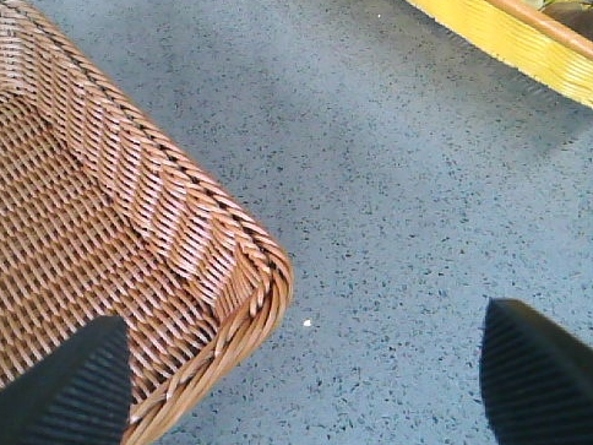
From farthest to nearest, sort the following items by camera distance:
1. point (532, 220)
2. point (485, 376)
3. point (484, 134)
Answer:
point (484, 134)
point (532, 220)
point (485, 376)

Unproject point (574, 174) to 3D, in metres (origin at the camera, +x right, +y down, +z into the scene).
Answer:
(0.174, -0.030, 0.372)

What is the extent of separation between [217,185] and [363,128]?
142 mm

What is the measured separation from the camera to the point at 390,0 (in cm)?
48.8

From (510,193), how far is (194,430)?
228mm

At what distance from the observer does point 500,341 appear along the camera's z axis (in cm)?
10.3

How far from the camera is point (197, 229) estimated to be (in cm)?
31.9

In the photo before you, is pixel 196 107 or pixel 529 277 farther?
pixel 196 107

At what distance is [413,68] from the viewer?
0.44 meters

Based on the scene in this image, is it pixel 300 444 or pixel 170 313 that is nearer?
pixel 300 444

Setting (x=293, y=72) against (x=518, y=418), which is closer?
(x=518, y=418)

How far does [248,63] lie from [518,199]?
225 mm

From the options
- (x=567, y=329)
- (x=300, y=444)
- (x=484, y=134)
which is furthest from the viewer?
(x=484, y=134)

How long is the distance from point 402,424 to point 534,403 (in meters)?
0.22

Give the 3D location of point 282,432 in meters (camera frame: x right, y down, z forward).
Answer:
(-0.007, 0.102, 0.301)

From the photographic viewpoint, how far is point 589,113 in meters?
0.40

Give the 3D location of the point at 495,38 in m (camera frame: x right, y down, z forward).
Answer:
(0.138, -0.127, 0.408)

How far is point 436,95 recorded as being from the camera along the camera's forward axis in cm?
42.1

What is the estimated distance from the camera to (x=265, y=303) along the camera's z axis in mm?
269

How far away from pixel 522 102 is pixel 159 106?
0.845 ft

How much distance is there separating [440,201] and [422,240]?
32mm

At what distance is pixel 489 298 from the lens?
0.33 meters

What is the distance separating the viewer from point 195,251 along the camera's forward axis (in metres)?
0.33
